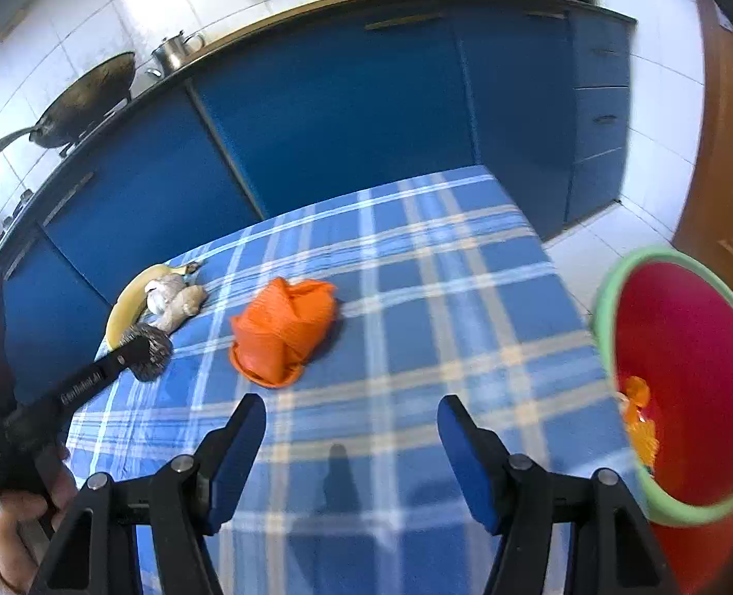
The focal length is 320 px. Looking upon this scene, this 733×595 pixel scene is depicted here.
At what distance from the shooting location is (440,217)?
29.2 centimetres

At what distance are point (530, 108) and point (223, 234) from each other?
0.731 meters

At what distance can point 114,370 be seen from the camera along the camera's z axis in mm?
150

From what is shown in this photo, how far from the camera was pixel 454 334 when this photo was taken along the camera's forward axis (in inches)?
8.06

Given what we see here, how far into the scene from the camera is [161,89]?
1.075 feet

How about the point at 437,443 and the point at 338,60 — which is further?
the point at 338,60

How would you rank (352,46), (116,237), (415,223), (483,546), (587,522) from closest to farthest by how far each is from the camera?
(587,522) → (483,546) → (415,223) → (352,46) → (116,237)

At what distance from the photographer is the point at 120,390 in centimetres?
26.4

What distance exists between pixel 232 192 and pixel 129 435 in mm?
417

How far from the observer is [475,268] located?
23.8 centimetres

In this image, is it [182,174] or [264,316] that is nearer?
[264,316]

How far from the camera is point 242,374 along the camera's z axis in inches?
8.64

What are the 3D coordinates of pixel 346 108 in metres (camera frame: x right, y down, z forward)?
(-0.030, -0.322, 0.473)

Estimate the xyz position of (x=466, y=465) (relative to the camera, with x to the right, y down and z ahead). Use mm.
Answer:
(30, 50, 82)

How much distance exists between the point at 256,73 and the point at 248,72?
0.011 m

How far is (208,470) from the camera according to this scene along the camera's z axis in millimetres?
68

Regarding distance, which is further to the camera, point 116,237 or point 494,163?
point 494,163

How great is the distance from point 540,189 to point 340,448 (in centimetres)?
86.9

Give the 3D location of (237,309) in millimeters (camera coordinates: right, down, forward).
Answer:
(-123, 11, 286)

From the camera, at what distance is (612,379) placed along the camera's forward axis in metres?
0.152

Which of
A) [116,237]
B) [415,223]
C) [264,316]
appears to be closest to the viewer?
[264,316]

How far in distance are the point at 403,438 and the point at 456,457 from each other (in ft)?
0.270

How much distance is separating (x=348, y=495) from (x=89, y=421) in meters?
0.331
